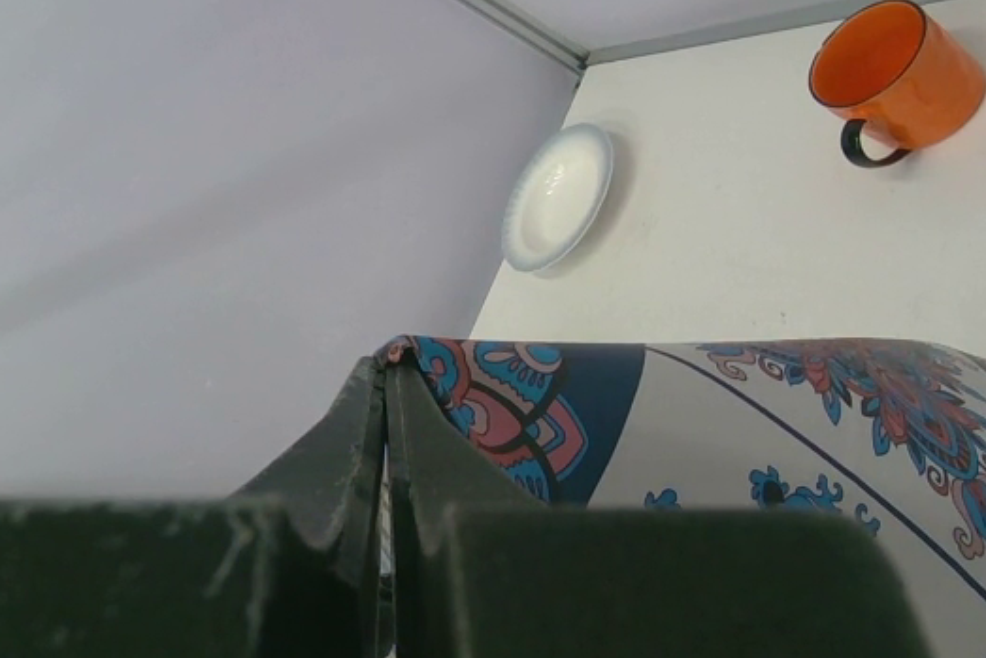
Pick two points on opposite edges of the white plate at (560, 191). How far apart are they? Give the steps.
Actual size ≈ 20.7 cm
Opposite edges: (520, 271), (593, 126)
Size in the image = sqrt((593 - 520)^2 + (271 - 126)^2) = 162 px
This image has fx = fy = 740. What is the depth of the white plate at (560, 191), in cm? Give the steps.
Depth = focal length * actual size / size in the image = 740 * 20.7 / 162 = 94.6 cm
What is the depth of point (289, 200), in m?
1.025
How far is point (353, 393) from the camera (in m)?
0.114
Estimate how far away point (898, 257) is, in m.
0.553
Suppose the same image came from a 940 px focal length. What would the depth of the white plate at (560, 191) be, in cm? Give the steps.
Depth = focal length * actual size / size in the image = 940 * 20.7 / 162 = 120.1 cm
